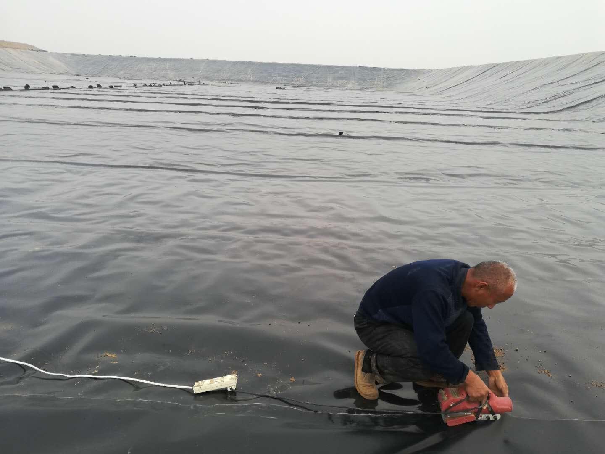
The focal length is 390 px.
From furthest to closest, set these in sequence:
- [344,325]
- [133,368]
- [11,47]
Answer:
1. [11,47]
2. [344,325]
3. [133,368]

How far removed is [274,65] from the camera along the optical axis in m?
62.6

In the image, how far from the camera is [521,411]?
102 inches

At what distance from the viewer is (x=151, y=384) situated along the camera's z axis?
2.66 m

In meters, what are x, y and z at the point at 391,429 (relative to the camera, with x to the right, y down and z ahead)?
(0.55, 1.24, 2.42)

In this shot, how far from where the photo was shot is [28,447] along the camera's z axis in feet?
7.07

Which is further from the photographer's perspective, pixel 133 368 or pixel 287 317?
pixel 287 317

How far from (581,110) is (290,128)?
1427cm

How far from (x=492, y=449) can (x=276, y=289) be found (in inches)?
87.4

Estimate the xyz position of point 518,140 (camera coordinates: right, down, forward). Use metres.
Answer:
(6.80, -2.72, 12.38)

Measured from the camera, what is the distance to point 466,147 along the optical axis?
11.4 meters

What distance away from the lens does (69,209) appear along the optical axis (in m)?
5.59

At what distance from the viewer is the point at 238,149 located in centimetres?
988

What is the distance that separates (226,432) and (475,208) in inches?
214

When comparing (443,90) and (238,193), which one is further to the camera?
(443,90)

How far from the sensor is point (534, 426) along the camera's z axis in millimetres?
2465

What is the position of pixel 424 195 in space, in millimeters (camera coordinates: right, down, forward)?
(2177, -556, 6988)

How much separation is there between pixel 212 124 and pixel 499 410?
1273 cm

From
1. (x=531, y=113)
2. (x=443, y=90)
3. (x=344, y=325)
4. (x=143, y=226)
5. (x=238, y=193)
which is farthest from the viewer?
(x=443, y=90)

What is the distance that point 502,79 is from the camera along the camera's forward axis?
32250 millimetres

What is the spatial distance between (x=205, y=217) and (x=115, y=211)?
1297 mm

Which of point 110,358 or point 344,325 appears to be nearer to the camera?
point 110,358

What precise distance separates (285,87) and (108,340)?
45095mm
